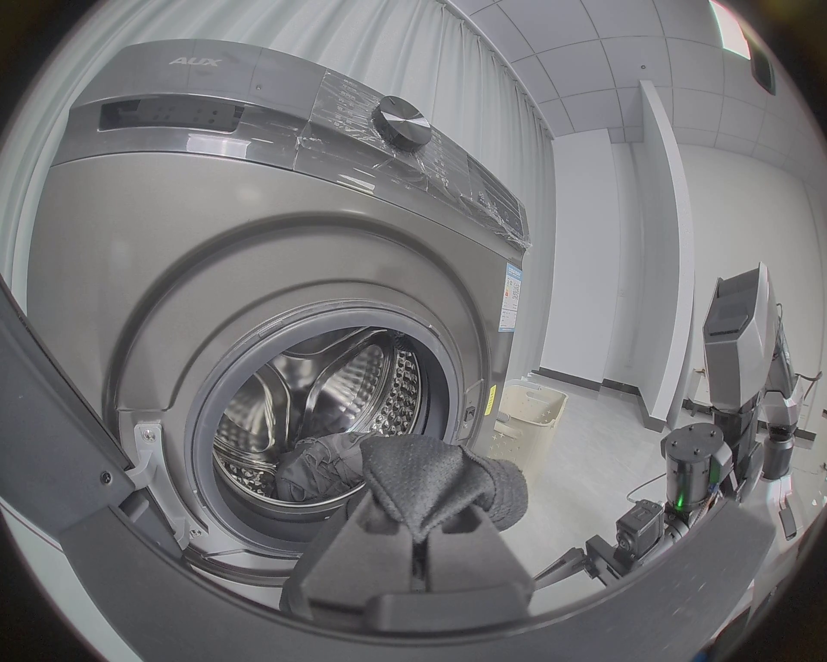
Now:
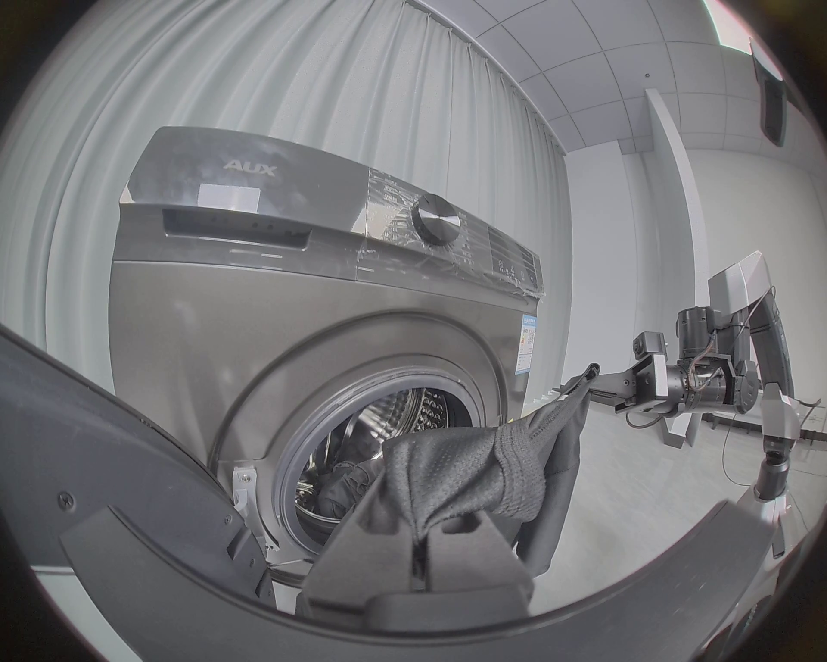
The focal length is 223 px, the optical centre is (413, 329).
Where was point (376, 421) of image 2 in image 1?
[345, 395]
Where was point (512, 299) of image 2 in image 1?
[495, 240]
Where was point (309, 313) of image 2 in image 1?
[227, 205]
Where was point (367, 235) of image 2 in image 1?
[311, 120]
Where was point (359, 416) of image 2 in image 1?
[323, 387]
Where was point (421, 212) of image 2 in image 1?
[385, 114]
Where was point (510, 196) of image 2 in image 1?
[494, 170]
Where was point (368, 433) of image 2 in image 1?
[336, 408]
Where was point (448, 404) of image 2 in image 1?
[420, 364]
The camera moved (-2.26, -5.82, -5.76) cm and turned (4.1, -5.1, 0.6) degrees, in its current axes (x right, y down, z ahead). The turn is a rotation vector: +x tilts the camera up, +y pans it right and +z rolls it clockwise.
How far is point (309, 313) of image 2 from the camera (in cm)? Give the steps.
Match in image 1: (227, 205)
Lens distortion: too large to triangulate
Depth ≈ 18.2 cm
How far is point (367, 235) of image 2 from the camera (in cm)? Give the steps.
Match in image 1: (311, 120)
Lens distortion: too large to triangulate
Depth ≈ 19.1 cm
